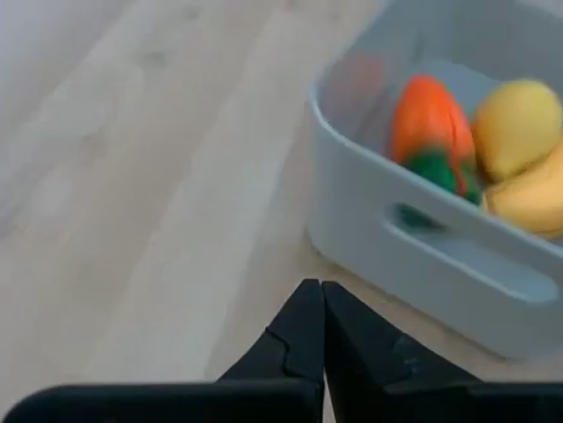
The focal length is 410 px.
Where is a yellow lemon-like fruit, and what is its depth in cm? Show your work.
Position in the image: (518, 124)
Endpoints: (477, 149), (557, 98)
Size in the image = √((557 − 477)² + (149 − 98)²) = 95 px
Real size ≈ 5.0 cm
Depth = focal length × real size ÷ size in the image = 410 × 5.0 ÷ 95 = 21.6 cm
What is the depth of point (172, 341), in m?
0.17
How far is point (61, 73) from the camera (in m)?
0.24
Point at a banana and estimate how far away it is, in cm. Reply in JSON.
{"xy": [545, 200], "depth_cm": 19.0}
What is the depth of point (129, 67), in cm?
24.9
